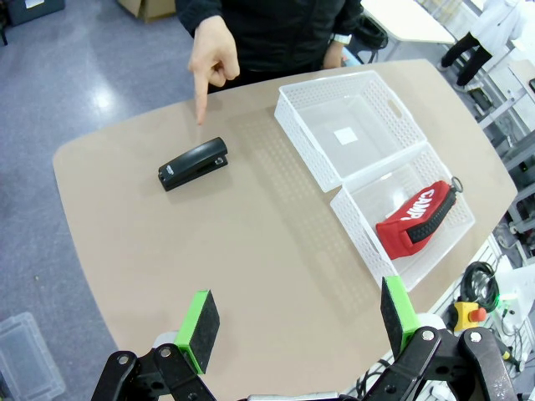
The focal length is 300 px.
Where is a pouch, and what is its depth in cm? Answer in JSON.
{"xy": [418, 220], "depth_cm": 48.6}
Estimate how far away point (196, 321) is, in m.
0.11
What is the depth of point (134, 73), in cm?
163.6
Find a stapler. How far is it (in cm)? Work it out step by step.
Location: (193, 163)
Endpoints: (160, 179), (227, 148)
Apparent size = sqrt((227 - 160)^2 + (179 - 148)^2) = 74 px
Actual size ≈ 11.8 cm
Depth = focal length * actual size / apparent size = 300 * 11.8 / 74 = 47.8 cm
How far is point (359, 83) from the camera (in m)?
0.66
